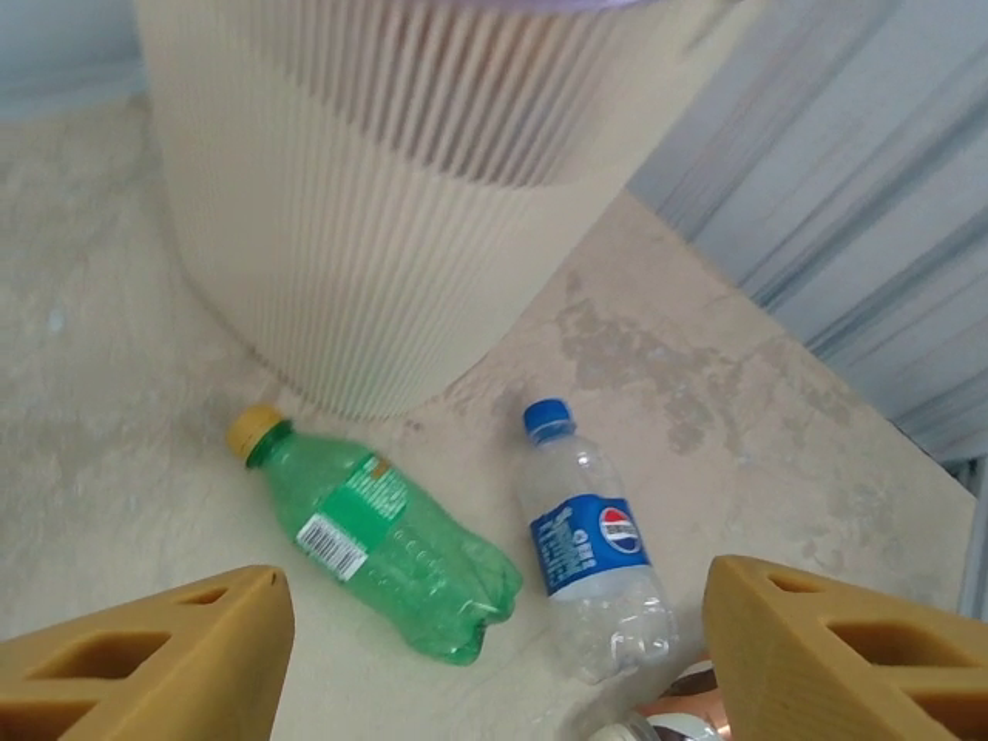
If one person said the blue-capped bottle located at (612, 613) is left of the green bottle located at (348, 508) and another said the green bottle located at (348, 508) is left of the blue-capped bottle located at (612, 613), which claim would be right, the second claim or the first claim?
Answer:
the second claim
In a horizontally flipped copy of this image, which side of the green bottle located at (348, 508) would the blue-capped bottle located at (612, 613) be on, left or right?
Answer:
left
